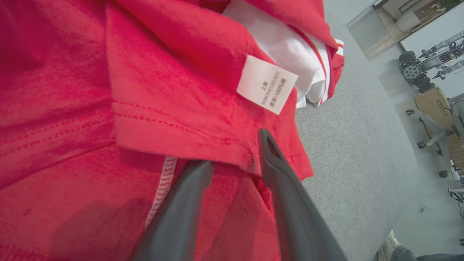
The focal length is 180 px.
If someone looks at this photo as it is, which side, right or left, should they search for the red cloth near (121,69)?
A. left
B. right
A
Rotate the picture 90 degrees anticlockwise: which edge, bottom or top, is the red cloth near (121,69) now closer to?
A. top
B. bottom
B
